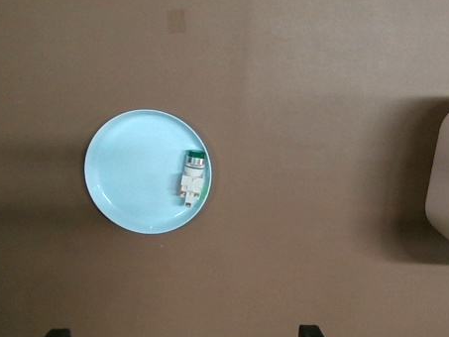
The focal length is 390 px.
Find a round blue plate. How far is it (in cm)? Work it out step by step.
Location: (136, 154)
Opposite edges: (84, 171), (210, 171)
Span in pixels = 210 − 84 = 126 px
Actual span ≈ 18.5 cm
Depth = focal length × actual span / span in pixels = 390 × 18.5 / 126 = 57.3 cm
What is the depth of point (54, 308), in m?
0.64
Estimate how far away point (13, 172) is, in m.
0.58
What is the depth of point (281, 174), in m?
0.57
